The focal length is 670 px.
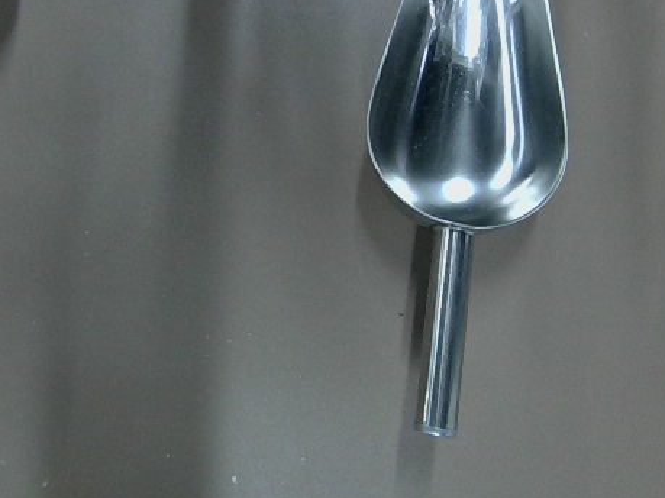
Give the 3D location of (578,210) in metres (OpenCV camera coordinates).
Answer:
(0.131, -0.021, 0.365)

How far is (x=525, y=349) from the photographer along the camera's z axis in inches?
14.21

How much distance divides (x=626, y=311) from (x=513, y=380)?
70 millimetres

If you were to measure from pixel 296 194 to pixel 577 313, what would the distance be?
161 mm

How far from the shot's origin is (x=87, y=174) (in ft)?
1.135

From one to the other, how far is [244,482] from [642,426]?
0.689 ft

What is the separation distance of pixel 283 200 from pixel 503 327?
0.440 ft

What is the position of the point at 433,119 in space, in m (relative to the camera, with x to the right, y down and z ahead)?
(0.051, -0.065, 0.339)

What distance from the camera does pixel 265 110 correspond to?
35.4 cm

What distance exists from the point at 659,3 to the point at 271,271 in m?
0.258

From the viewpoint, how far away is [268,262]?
352mm

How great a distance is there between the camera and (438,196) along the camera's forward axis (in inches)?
13.08

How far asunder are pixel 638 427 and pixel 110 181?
0.306 m

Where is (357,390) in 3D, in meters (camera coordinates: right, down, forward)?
(0.013, 0.074, 0.354)

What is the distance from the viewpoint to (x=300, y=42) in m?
0.357

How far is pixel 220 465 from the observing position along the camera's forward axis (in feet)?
1.139

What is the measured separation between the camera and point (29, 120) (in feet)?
1.130

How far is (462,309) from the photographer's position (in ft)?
1.029
